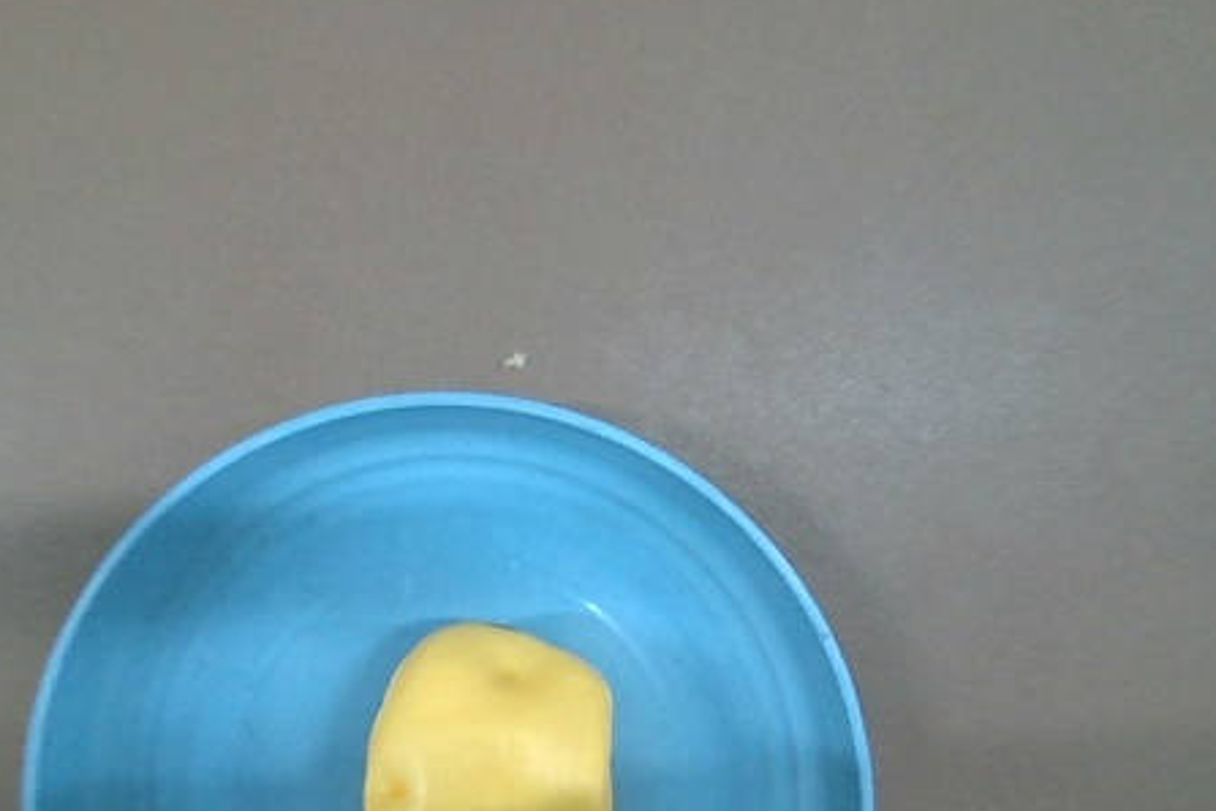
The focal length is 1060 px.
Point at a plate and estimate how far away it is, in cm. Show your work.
Pixel: (235, 643)
Edge pixels: (25, 787), (869, 787)
Apparent size = 869 - 25 = 844 px
Real size: about 19.6 cm
Distance = focal length * real size / apparent size = 1060 * 19.6 / 844 = 24.6 cm
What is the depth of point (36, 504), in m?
0.27
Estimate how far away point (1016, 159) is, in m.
0.26
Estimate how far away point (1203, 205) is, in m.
0.25
